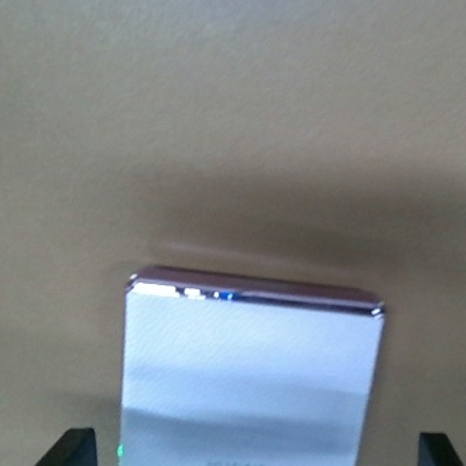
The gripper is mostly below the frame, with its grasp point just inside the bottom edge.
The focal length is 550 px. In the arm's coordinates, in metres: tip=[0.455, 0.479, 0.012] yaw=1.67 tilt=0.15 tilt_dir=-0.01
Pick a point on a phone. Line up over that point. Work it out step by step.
Phone: pixel (249, 372)
Going straight down, the gripper lands at: (263, 441)
Error right in the picture ≈ -0.003 m
Error up in the picture ≈ 0.023 m
Picture right, in the arm's axes = (cos(yaw), sin(yaw)) = (cos(1.67), sin(1.67)) = (-0.099, 0.995)
Picture up, in the arm's axes = (-sin(yaw), cos(yaw)) = (-0.995, -0.099)
Move = error right * picture right + error up * picture up = -0.003 * (-0.099, 0.995) + 0.023 * (-0.995, -0.099) = (-0.023, -0.005) m
Goal = tip + move = (0.455, 0.479) + (-0.023, -0.005) = (0.432, 0.474) m
Length of the move = sqrt((-0.023)^2 + (-0.005)^2) = 0.024 m
Lined up already (within 0.02 m)? 0.024 >= 0.02, so no
